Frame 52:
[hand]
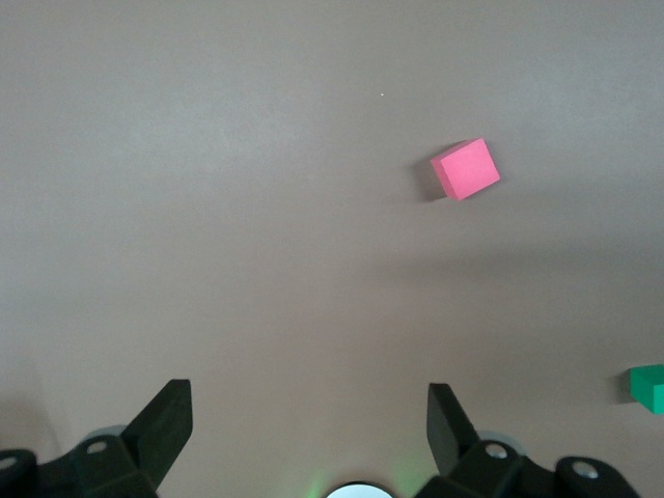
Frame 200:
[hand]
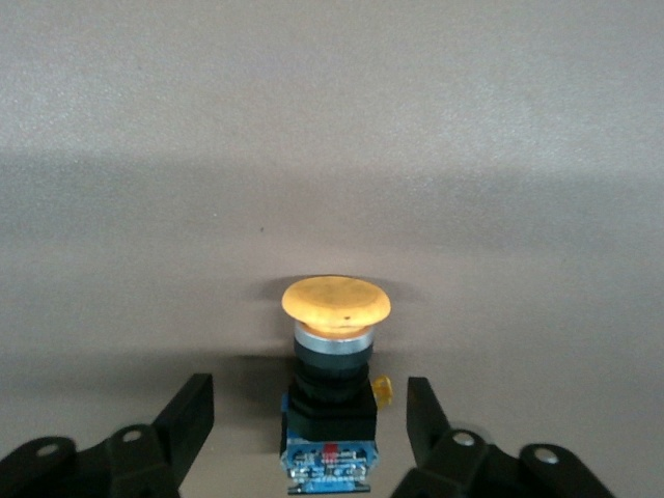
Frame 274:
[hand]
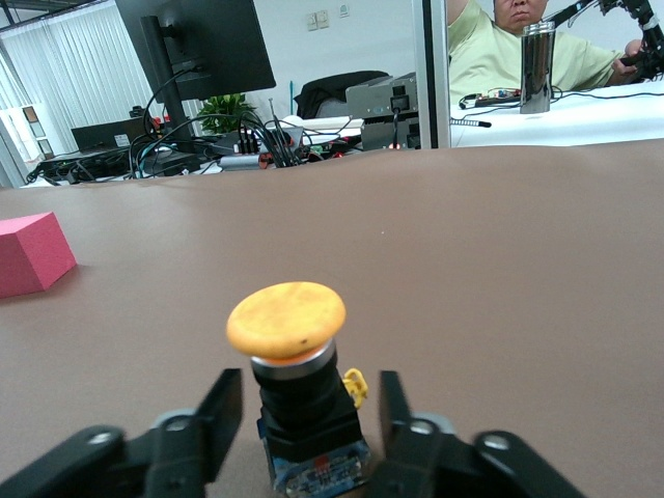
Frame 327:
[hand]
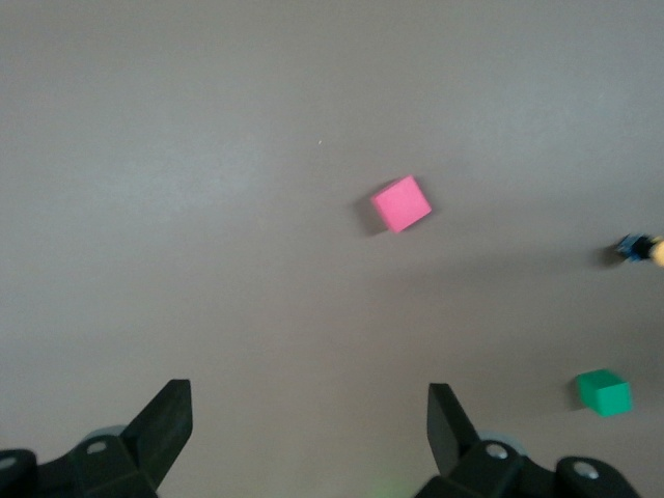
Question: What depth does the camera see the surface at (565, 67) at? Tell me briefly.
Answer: 60.0 centimeters.

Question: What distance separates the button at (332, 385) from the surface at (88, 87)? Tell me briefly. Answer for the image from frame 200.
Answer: They're about 13.5 centimeters apart.

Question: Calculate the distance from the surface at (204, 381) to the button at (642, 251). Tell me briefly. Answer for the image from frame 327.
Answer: I'd say 70.5 centimeters.

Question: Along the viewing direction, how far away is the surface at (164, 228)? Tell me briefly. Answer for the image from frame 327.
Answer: It's 61.6 centimeters away.

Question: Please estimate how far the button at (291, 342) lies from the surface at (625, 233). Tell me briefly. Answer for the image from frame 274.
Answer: Around 29.4 centimeters, point to point.

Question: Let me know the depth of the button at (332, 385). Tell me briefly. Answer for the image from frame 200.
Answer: The button at (332, 385) sits about 14.2 centimeters away.

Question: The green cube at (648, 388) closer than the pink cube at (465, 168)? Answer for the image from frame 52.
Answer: no

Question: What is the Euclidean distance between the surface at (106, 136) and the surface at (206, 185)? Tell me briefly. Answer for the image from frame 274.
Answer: Estimated: 61.8 centimeters.

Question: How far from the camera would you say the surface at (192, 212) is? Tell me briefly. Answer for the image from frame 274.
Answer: Roughly 54.4 centimeters from the viewpoint.

